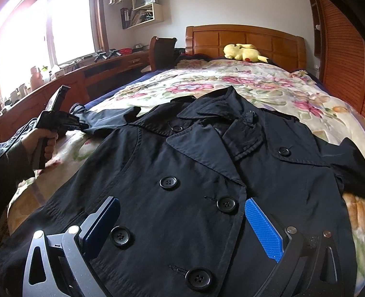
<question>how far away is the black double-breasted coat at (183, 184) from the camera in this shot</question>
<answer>19.4 cm</answer>
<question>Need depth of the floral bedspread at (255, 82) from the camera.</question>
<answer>71.3 cm</answer>
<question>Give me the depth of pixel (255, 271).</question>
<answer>8.8 cm</answer>
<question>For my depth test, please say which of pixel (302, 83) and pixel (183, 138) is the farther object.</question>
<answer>pixel (302, 83)</answer>
